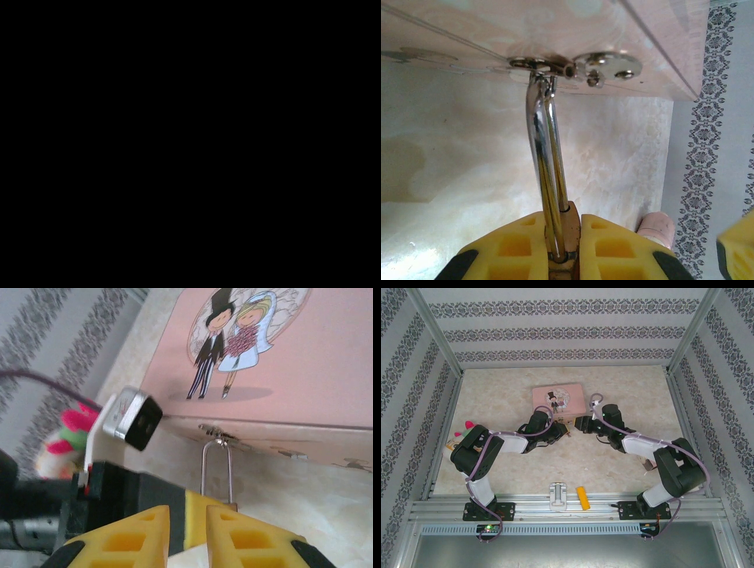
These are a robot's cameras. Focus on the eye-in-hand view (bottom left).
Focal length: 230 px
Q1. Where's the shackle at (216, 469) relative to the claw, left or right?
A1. Right.

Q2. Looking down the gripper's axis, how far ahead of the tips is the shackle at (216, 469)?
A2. 5.5 inches.

